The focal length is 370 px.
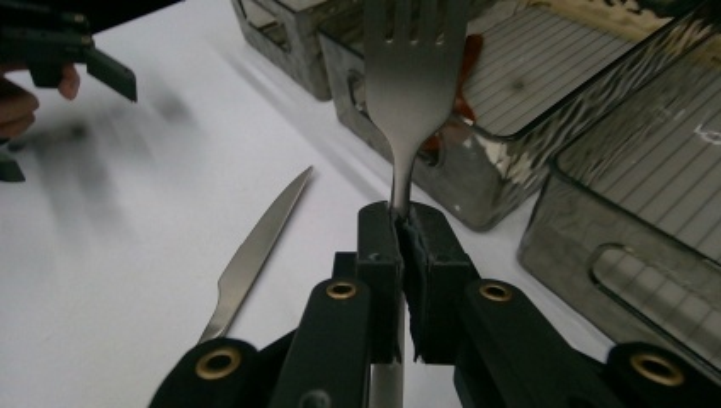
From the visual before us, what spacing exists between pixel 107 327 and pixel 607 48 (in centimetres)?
41.7

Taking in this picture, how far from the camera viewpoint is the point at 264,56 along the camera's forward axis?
367mm

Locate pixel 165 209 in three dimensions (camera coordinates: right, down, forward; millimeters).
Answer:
(-138, 4, 261)

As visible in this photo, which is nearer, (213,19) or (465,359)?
(465,359)

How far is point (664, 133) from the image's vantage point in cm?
24.5

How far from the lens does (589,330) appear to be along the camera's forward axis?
177mm

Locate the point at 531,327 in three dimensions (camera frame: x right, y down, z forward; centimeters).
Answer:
(2.8, 2.0, 5.9)

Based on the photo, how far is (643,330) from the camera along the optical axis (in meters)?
0.152

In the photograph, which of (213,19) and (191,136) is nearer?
(191,136)

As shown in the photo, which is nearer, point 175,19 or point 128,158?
point 128,158

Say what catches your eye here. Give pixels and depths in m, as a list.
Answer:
- fork [414, 77]: 0.092 m

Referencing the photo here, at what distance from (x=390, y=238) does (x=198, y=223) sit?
20.3 centimetres

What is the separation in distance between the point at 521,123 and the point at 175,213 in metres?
0.253

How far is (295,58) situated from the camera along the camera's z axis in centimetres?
30.0

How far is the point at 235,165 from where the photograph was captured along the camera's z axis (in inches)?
10.95

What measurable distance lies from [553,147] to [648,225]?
78mm

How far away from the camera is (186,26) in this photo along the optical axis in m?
0.433

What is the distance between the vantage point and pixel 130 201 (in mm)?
270
